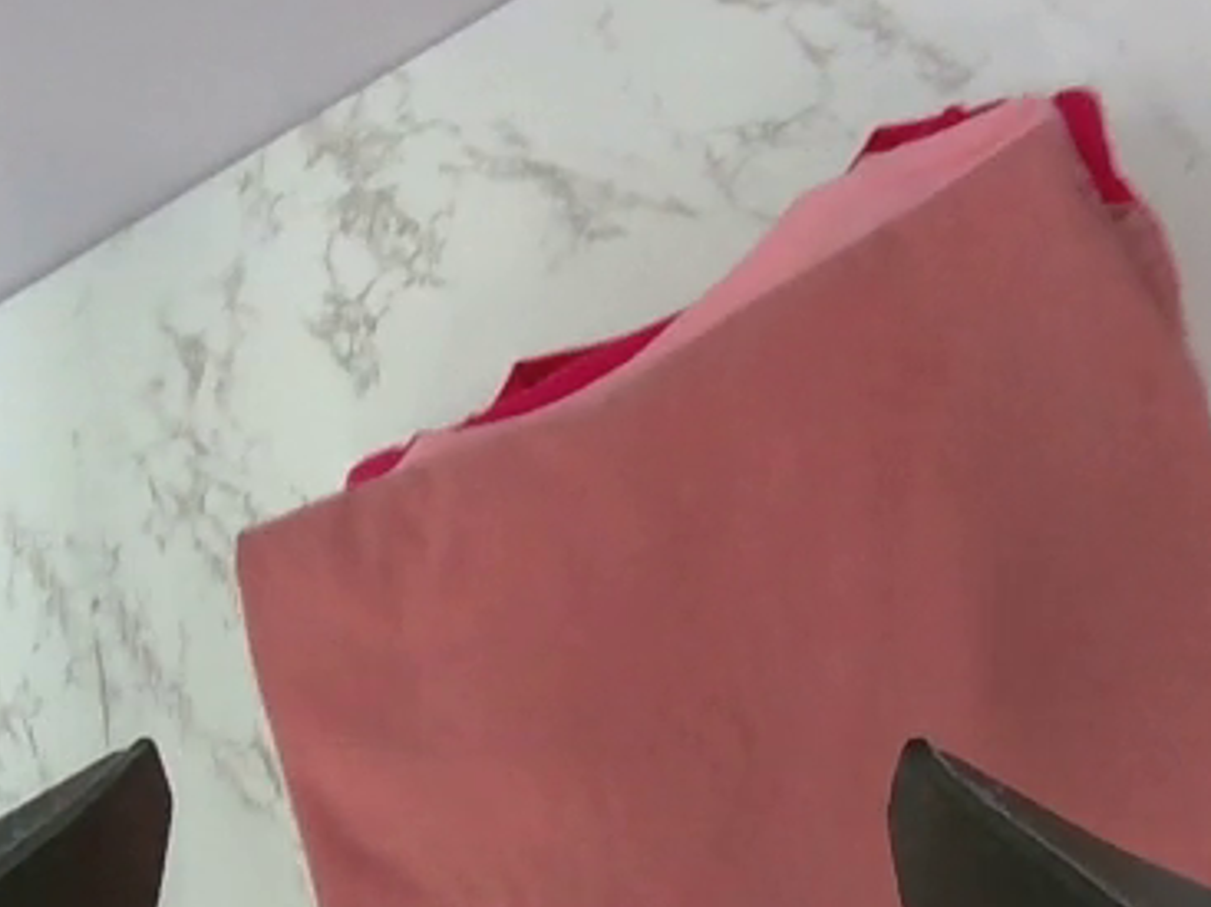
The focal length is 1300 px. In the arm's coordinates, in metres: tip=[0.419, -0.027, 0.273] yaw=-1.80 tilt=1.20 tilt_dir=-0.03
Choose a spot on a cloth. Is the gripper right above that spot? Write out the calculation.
Cloth: pixel (589, 750)
Where the gripper would land: (852, 880)
Offset right in the picture ≈ -0.062 m
Offset up in the picture ≈ 0.034 m
Picture right, in the arm's axes = (cos(yaw), sin(yaw)) = (cos(-1.80), sin(-1.80)) = (-0.227, -0.974)
Picture up, in the arm's axes = (-sin(yaw), cos(yaw)) = (0.974, -0.227)
Move = offset right × picture right + offset up × picture up = -0.062 × (-0.227, -0.974) + 0.034 × (0.974, -0.227) = (0.047, 0.053) m
Target = tip + move = (0.419, -0.027) + (0.047, 0.053) = (0.466, 0.026) m
Distance to move = √(0.047² + 0.053²) = 0.071 m
Lined up (within 0.02 m)? 0.071 ≥ 0.02, so no
